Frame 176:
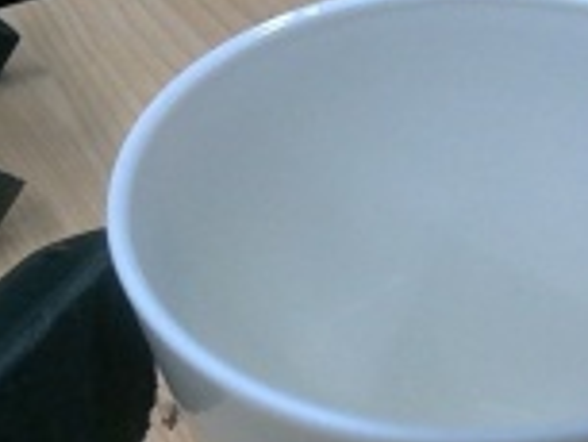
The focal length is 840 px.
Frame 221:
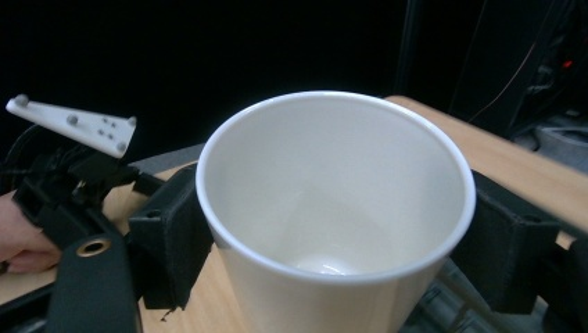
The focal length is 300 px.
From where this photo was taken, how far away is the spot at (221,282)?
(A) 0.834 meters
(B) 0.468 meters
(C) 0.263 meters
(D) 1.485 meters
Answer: C
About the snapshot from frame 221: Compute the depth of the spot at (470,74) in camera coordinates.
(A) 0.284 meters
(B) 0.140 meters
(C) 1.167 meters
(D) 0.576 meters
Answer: C
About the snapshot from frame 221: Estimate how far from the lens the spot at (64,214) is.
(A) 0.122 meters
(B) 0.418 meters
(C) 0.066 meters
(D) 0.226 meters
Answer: D
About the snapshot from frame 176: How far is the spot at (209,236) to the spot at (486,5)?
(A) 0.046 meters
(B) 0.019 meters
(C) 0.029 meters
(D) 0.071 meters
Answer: A
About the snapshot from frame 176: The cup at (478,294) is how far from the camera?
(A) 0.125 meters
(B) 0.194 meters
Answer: A
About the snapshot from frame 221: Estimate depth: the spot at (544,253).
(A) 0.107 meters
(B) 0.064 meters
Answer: B
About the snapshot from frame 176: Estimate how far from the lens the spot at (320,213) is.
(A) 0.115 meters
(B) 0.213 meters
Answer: A
